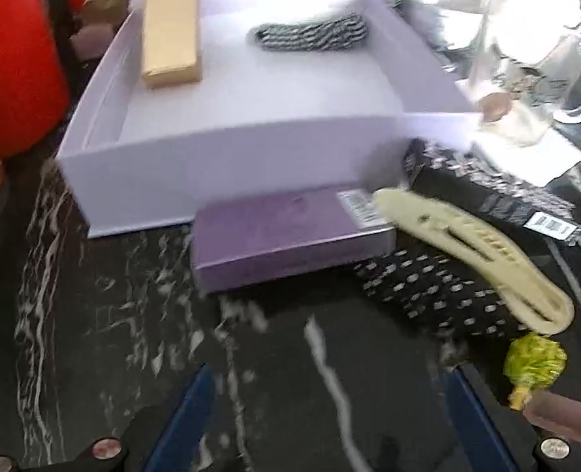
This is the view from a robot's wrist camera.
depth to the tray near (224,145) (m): 0.184
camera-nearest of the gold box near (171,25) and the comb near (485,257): comb
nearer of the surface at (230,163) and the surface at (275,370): surface at (275,370)
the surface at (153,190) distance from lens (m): 0.197
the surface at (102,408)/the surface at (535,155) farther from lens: surface at (535,155)
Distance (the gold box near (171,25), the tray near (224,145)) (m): 0.164
